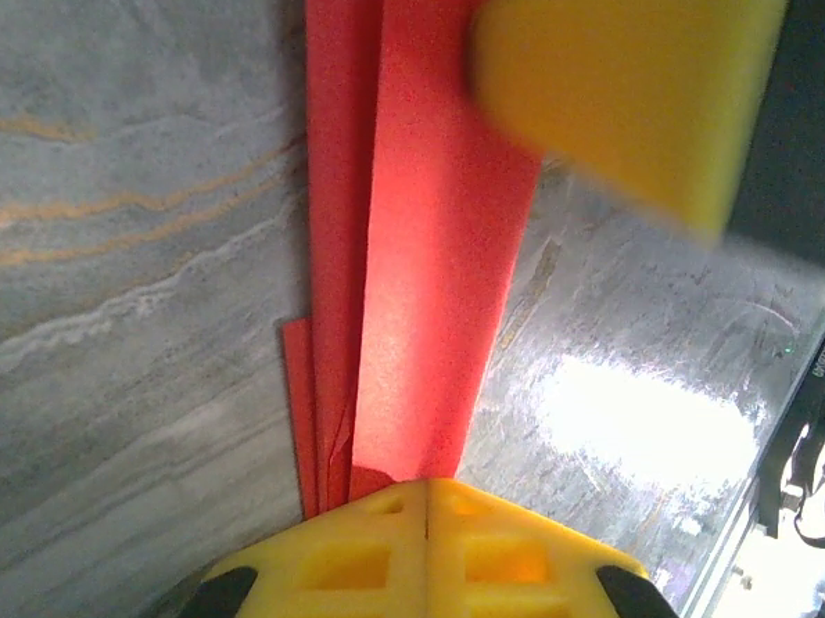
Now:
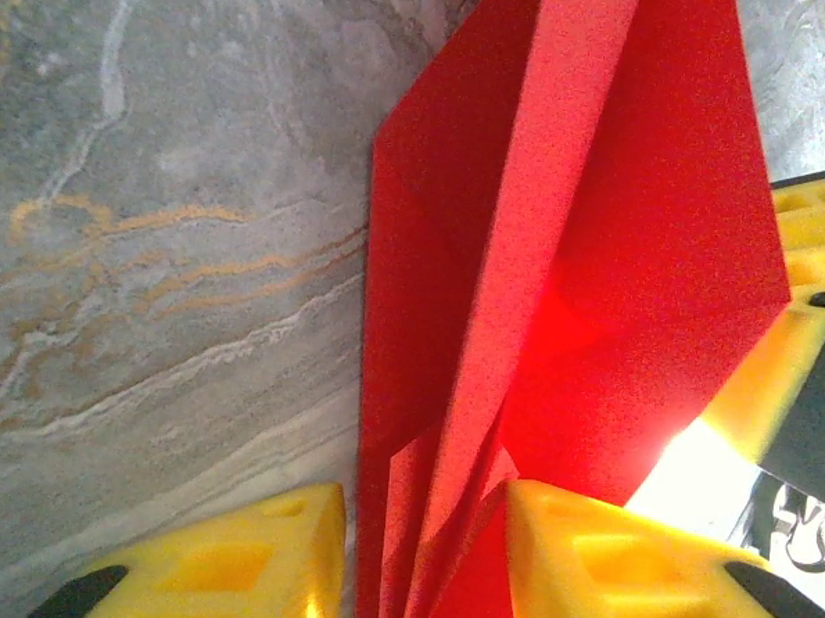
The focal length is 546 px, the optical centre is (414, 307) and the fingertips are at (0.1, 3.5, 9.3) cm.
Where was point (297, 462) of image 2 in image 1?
[198, 473]
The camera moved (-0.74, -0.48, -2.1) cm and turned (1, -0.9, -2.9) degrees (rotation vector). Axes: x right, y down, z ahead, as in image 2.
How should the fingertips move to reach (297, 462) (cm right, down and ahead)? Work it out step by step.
Same point in image 1: (198, 473)
Lens distortion: small
With the camera's turn undone = (198, 473) rotated by (-1, 0.9, 2.9) degrees = (198, 471)
Disparity in x = 198 − 297 = -99 px
Pixels from centre = 198 − 414 = -216 px
Depth = (focal length × move right − pixels from centre × move ahead) / disparity = (546 × (-0.74) − (-216) × (-2.1)) / (-99) = (-404.04 − 453.6) / (-99) = -857.64 / (-99) = 8.7 cm
Right of the camera = (x − centre x) × depth / focal length = (297 − 414) × 8.7 / 546 = -1.9 cm
Down from the camera = (y − centre y) × depth / focal length = (462 − 307) × 8.7 / 546 = 2.5 cm
From the fingertips = (right, down, depth) − fingertips = (-1.9, 2.5, 8.7) − (0.1, 3.5, 9.3) = (-2.0, -1.0, -0.6) cm
Is that point where the fingertips would close? maybe
